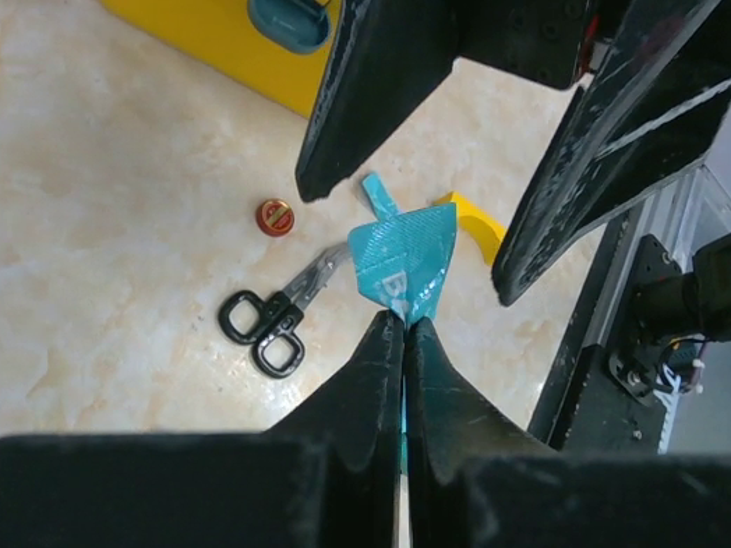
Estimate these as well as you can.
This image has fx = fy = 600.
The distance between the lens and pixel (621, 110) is 119 millimetres.
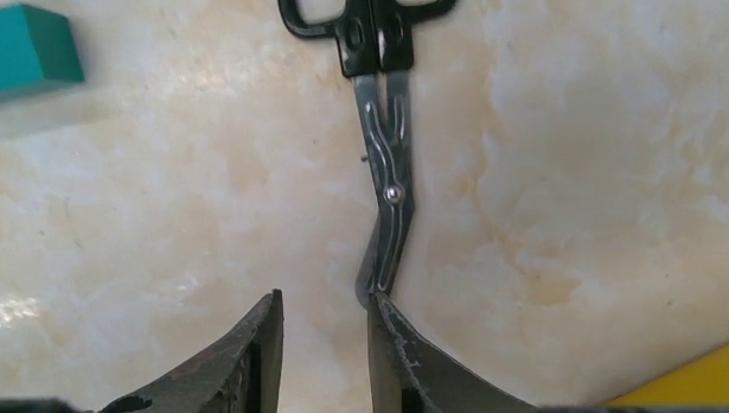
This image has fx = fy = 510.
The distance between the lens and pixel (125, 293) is 205 millimetres.
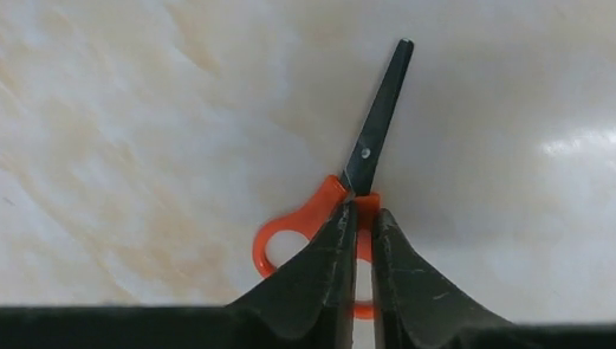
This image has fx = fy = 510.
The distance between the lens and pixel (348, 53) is 130 millimetres.
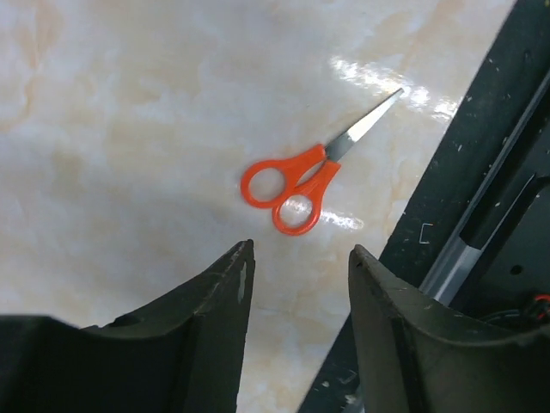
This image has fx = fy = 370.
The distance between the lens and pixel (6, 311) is 230 millimetres.
